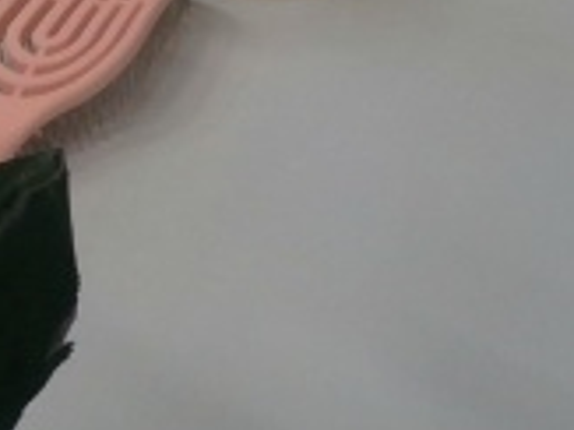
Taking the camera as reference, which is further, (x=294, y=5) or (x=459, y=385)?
(x=294, y=5)

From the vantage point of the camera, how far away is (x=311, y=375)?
20.9cm

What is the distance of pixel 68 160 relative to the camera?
0.28m

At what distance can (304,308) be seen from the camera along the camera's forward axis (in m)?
0.23

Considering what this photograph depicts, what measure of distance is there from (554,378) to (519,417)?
1.6 centimetres

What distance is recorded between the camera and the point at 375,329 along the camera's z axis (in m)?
0.22

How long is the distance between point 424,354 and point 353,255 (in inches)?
1.61

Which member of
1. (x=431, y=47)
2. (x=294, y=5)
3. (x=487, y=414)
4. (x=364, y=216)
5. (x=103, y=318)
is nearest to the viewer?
(x=487, y=414)

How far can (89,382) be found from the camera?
21.2 centimetres

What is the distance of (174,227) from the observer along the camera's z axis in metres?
0.25

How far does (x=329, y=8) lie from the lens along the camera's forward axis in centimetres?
34.8

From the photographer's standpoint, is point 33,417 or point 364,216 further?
point 364,216

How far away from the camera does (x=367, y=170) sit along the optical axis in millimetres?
266

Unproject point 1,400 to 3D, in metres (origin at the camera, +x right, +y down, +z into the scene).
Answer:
(-0.028, 0.018, 0.078)

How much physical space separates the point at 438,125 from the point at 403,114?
0.01 m

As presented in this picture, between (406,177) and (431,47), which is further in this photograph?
(431,47)

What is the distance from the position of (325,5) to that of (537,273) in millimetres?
176

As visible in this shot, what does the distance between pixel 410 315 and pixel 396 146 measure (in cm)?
7.6

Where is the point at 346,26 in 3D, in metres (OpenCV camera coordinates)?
(0.027, -0.085, 0.337)

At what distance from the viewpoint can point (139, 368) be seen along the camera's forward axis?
0.702 ft

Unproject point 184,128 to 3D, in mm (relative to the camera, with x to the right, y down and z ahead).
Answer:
(-38, -33, 289)

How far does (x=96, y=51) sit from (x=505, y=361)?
171 millimetres

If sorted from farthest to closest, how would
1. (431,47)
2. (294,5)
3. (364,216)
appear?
(294,5) → (431,47) → (364,216)
